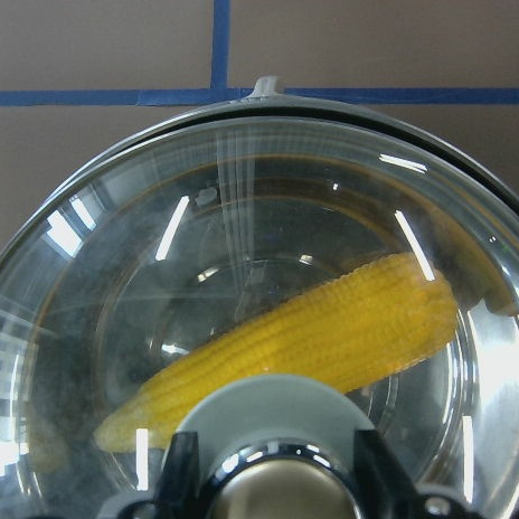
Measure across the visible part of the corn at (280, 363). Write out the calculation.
Actual size ≈ 17.4 cm
Edge pixels: (100, 446), (449, 287)
Size in the image = √((449 - 100)² + (446 - 287)²) = 384 px
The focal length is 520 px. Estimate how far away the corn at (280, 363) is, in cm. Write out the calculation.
Distance from the camera = focal length × actual size / size in the image = 520 × 17.4 / 384 = 23.6 cm
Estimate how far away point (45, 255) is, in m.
0.207
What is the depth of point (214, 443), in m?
0.145
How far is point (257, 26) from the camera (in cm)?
31.8
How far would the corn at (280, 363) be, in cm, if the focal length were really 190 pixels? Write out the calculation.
Distance from the camera = focal length × actual size / size in the image = 190 × 17.4 / 384 = 8.6 cm
